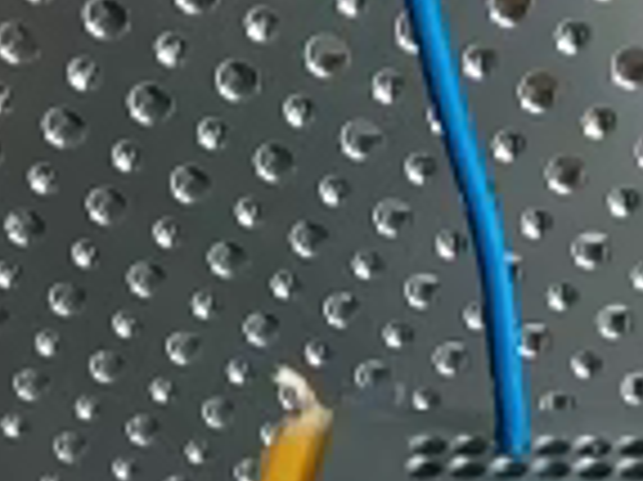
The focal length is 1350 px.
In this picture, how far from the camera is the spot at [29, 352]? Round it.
I'd estimate 34 centimetres.

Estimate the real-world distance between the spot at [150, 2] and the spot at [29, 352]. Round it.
roughly 10 centimetres

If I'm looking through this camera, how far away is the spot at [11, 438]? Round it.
Close to 35 centimetres.

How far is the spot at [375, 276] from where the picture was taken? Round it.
31 centimetres from the camera.

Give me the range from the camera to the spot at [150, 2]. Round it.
It's about 28 centimetres away.

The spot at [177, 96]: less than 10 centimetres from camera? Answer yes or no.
no

